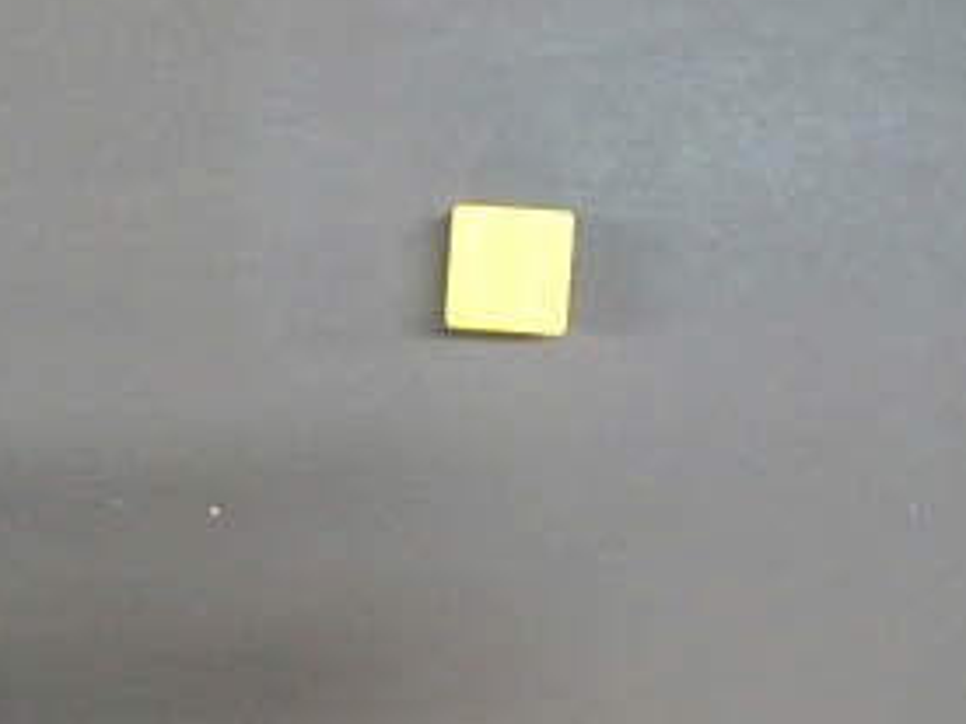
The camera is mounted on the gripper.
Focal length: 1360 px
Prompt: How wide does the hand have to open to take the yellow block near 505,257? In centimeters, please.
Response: About 4.9 cm

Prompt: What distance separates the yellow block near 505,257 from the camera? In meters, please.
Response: About 0.562 m

